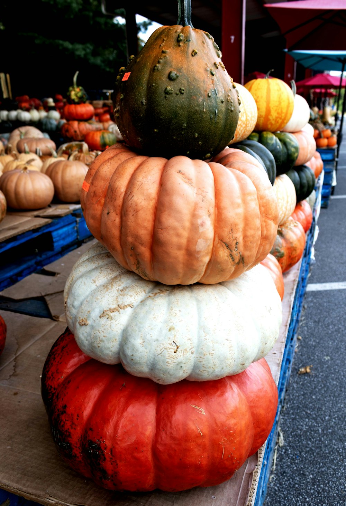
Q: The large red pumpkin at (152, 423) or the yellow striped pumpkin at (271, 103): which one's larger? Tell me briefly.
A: The large red pumpkin is bigger.
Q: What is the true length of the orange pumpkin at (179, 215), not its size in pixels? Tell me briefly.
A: About 0.342 metres.
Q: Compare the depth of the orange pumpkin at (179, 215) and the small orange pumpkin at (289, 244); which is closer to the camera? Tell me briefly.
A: Looks like the orange pumpkin.
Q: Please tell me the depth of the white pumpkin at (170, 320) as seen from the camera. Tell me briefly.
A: That's 0.878 metres.
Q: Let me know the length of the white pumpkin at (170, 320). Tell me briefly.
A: Roughly 0.382 metres.
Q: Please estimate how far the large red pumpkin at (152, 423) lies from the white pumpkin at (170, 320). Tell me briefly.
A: They're about 0.189 metres apart.
